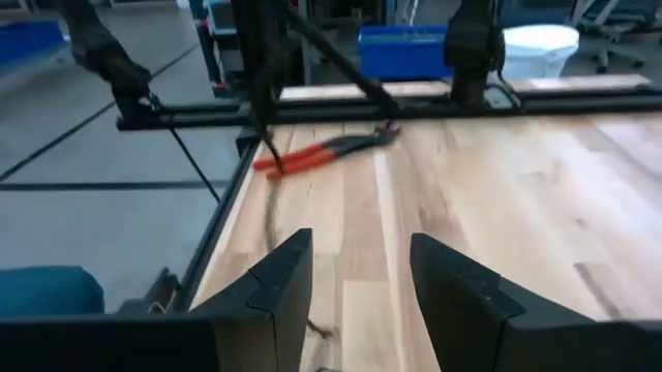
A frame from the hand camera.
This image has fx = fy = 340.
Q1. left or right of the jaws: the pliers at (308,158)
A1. Looks like left.

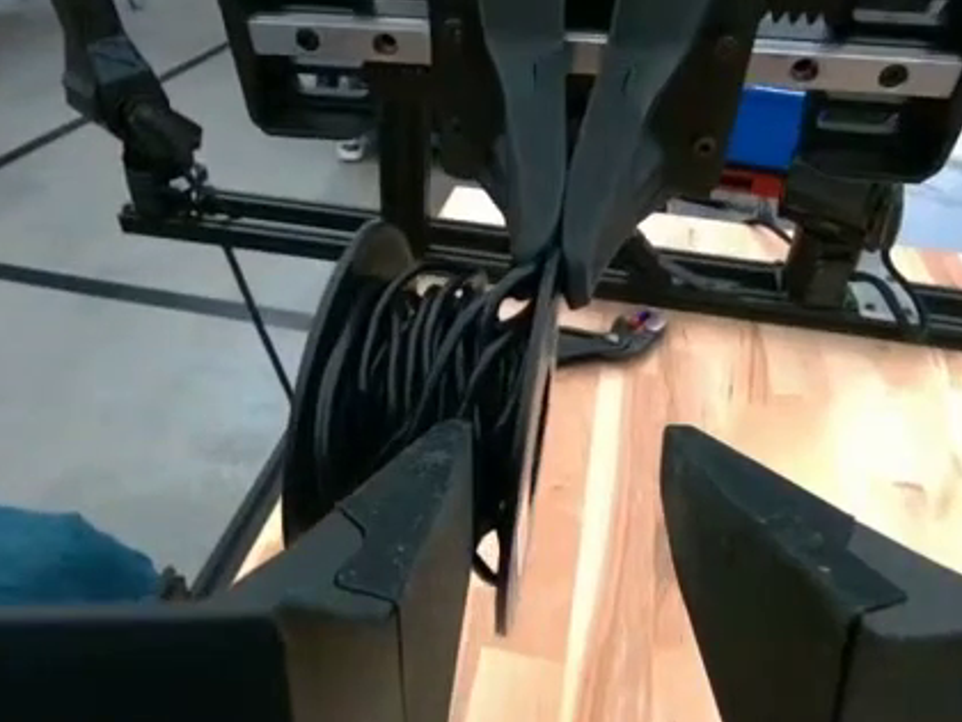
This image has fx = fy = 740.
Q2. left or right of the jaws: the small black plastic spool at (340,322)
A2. Looks like left.

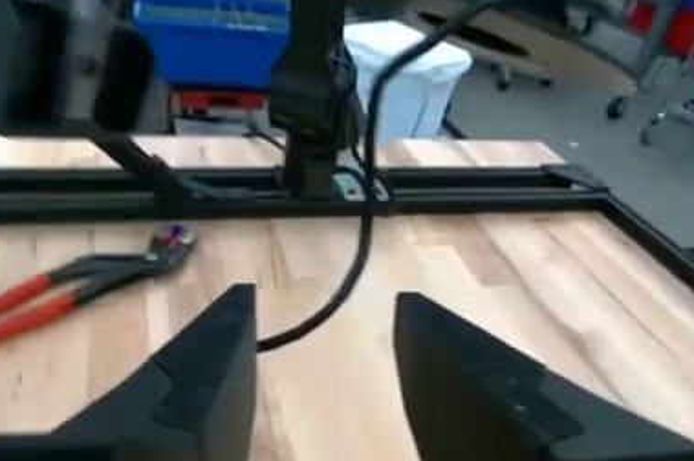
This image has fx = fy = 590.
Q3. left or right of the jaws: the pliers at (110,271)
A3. Looks like left.

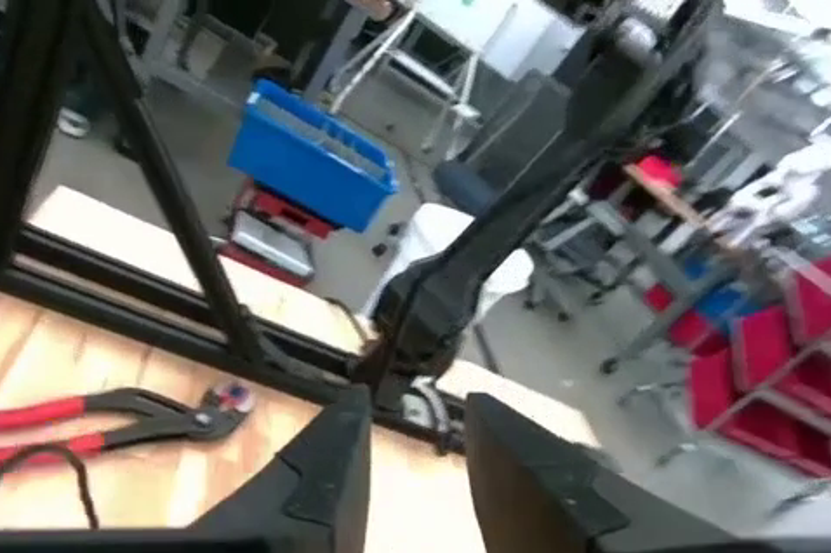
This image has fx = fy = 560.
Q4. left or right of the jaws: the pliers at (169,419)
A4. Looks like left.

